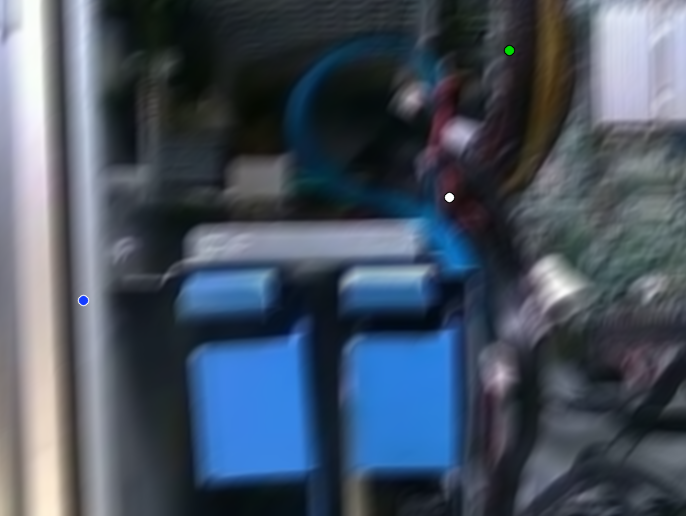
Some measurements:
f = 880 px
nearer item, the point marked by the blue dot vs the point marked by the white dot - the point marked by the blue dot
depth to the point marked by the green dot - 24 cm
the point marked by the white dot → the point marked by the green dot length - 4 cm
